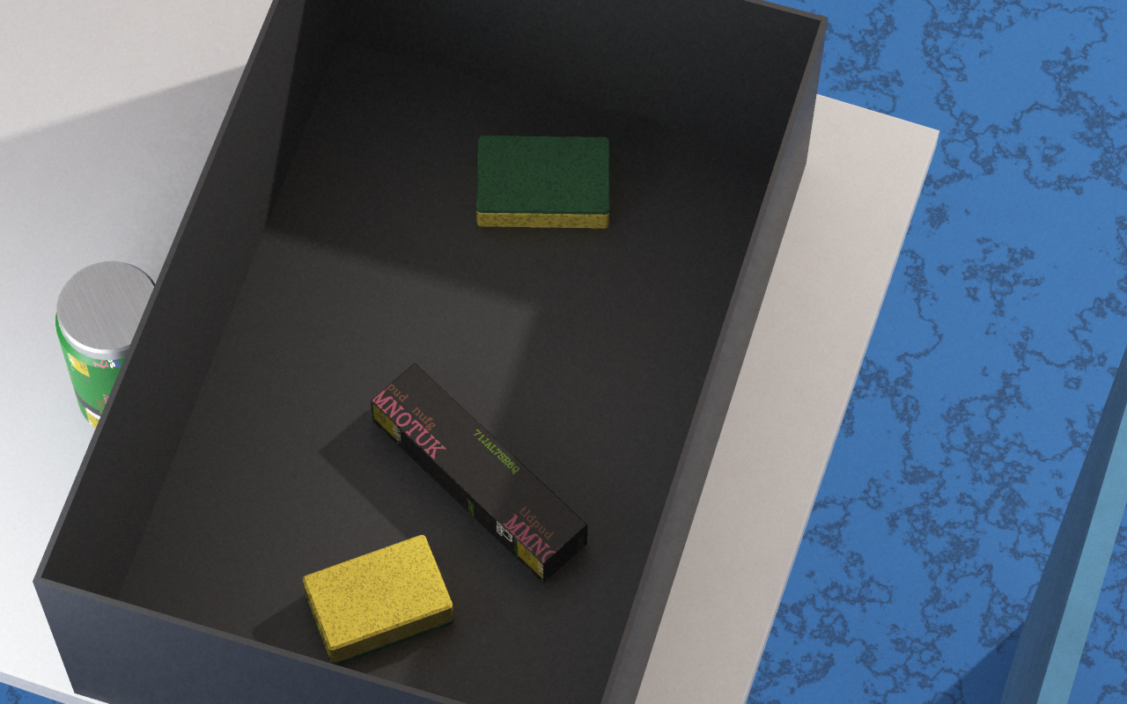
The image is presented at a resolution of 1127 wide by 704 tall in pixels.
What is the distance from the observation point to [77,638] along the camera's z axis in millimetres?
2264

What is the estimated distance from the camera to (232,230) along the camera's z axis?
2.448 meters

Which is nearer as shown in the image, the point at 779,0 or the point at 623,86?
the point at 623,86

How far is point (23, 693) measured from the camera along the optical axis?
3376 mm

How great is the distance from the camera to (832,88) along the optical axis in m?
3.712

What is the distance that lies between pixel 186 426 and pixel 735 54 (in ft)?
1.680

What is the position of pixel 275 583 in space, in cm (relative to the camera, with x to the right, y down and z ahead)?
(-21.8, 17.4, 241.8)

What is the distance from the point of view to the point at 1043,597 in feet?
9.686

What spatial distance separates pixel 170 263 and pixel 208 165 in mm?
84

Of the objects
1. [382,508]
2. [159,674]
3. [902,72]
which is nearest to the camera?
[159,674]

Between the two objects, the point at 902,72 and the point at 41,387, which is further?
the point at 902,72

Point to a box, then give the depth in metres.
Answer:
[479, 473], 2.417 metres

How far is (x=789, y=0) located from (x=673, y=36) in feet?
4.328

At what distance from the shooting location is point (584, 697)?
2.379 metres

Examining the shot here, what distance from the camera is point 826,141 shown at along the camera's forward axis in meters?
2.595

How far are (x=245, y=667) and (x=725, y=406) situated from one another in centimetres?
45.9

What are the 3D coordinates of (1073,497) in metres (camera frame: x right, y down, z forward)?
(0.478, 0.137, 3.004)

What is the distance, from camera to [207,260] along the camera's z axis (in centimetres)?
239.6
